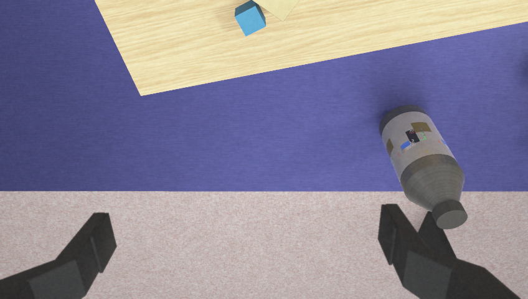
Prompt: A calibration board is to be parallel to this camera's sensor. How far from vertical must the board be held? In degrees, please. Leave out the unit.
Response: 50

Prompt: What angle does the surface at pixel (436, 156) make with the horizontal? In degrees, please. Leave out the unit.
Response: 90

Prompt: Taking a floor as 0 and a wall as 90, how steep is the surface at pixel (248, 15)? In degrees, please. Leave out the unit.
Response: 0

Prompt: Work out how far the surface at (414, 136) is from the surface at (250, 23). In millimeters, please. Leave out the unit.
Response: 223

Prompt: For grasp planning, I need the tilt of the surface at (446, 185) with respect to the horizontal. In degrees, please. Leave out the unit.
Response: 59

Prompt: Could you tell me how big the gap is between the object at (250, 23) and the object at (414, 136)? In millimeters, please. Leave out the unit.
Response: 201

